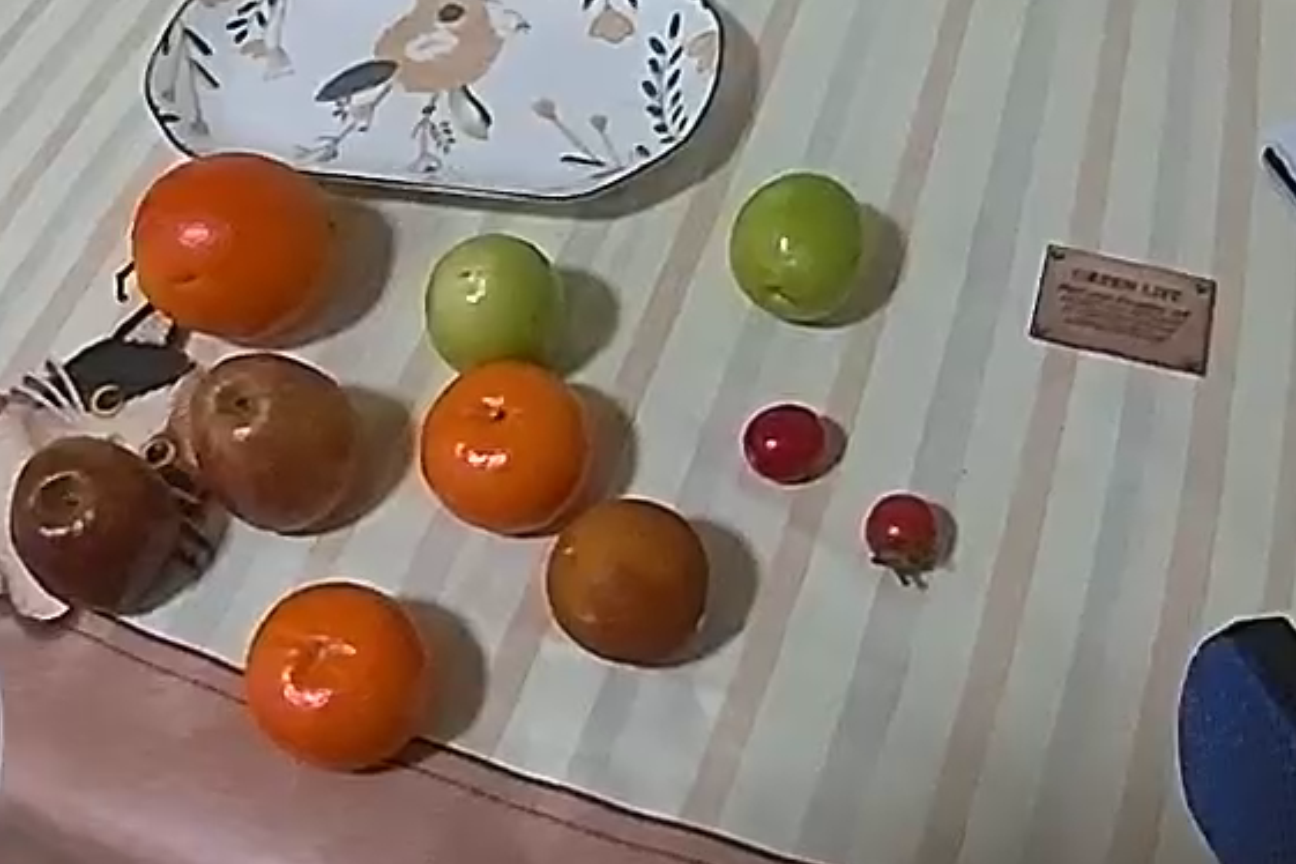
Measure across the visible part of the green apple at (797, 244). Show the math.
Actual span ≈ 5.6 cm
Edges: (797, 174), (797, 319)
Apparent span = 319 − 174 = 145 px
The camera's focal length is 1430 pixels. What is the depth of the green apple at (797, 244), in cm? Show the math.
Depth = focal length × actual span ÷ apparent span = 1430 × 5.6 ÷ 145 = 55.2 cm
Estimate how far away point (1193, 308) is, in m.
0.547
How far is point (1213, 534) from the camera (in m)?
0.484
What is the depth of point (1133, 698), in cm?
44.9
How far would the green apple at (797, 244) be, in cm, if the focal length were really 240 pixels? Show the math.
Depth = focal length × actual span ÷ apparent span = 240 × 5.6 ÷ 145 = 9.3 cm
